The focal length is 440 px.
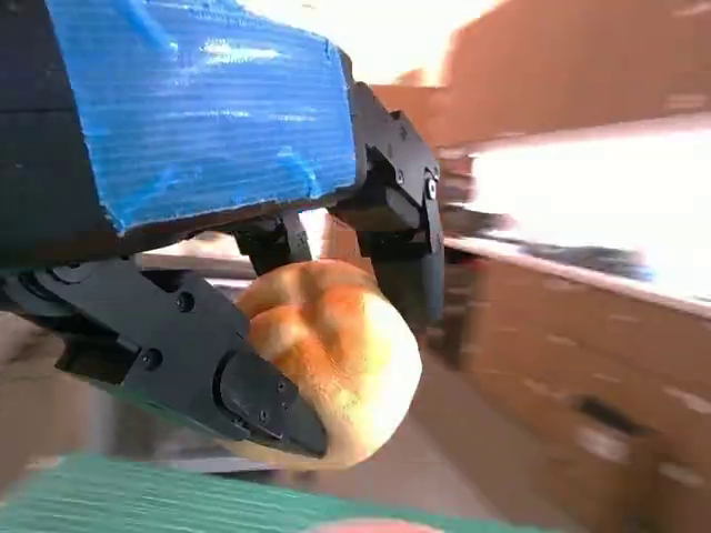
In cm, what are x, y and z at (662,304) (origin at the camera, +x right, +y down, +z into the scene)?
(114.3, 13.1, 159.8)

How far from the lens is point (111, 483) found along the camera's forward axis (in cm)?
42.3

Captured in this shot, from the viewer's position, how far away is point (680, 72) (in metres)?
1.457

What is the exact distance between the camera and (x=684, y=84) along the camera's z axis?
144.3 centimetres

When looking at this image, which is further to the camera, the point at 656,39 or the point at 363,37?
the point at 363,37

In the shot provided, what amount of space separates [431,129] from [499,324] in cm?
150.2

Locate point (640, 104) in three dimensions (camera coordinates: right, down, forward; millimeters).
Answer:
(1053, -605, 1585)

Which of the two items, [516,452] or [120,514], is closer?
[120,514]

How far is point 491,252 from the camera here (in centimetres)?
257.6

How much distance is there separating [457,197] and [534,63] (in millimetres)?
1246

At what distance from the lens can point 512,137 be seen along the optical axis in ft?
7.456

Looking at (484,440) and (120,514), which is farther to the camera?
(484,440)

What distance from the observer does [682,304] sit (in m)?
1.531

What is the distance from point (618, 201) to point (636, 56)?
2.116ft

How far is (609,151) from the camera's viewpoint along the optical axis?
204.6 centimetres

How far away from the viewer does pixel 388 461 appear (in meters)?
1.762

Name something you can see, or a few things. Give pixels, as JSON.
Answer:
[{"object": "bun", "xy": [333, 354]}]

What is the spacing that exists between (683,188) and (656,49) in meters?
0.554
